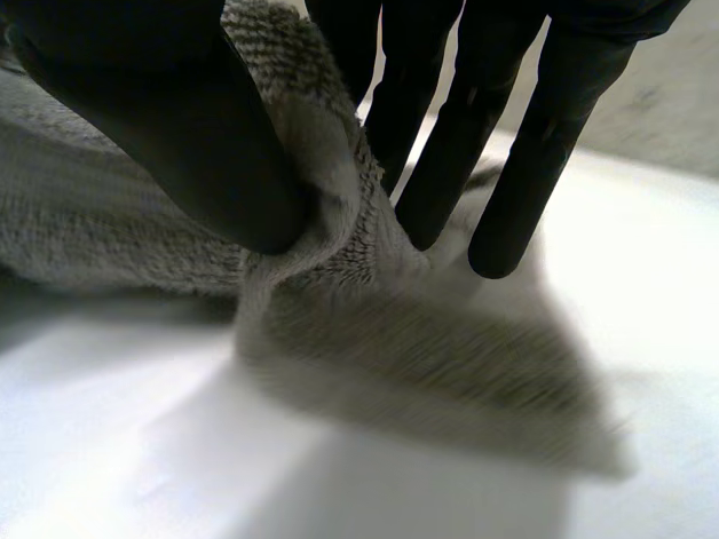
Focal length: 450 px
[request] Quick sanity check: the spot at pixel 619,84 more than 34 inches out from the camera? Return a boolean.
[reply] false
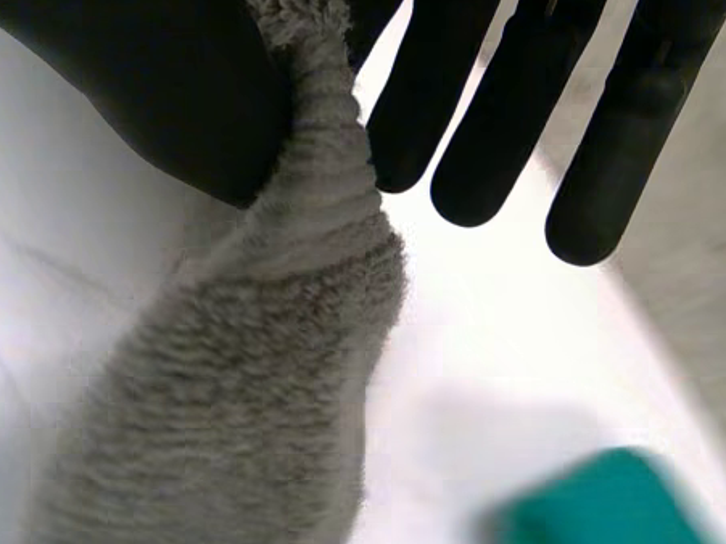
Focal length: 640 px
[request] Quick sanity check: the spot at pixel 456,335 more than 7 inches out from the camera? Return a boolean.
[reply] true
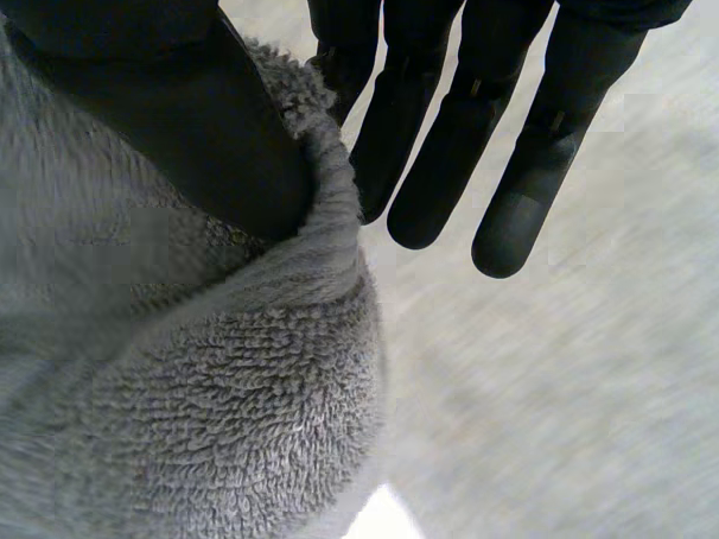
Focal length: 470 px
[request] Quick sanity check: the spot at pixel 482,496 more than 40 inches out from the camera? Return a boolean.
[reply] false
